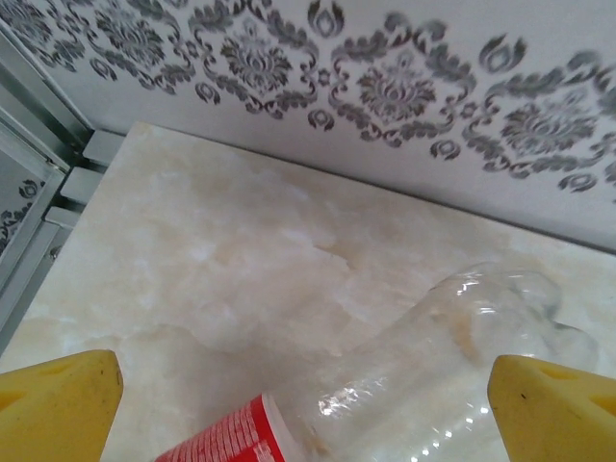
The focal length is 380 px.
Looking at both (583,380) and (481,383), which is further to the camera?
(481,383)

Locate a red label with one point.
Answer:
(231, 438)

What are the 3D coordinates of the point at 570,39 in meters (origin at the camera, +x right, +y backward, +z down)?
(0.080, -0.112, -0.058)

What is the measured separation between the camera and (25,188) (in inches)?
10.10

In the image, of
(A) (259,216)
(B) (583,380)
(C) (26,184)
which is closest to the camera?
(B) (583,380)

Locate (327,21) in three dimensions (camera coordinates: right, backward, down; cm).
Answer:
(0.9, -13.1, -7.4)

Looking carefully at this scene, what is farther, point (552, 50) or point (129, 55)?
point (129, 55)

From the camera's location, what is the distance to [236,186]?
0.218 m

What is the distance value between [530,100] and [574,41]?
0.025 m

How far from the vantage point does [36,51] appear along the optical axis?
19.8cm

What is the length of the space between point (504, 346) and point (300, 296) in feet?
0.339

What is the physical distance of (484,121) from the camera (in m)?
0.151

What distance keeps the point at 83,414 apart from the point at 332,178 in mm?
167

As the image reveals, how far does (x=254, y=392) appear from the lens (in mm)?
181

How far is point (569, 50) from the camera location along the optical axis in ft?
0.377

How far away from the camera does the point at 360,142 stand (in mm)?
188

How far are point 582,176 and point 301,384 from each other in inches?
6.16

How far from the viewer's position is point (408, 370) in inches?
7.17
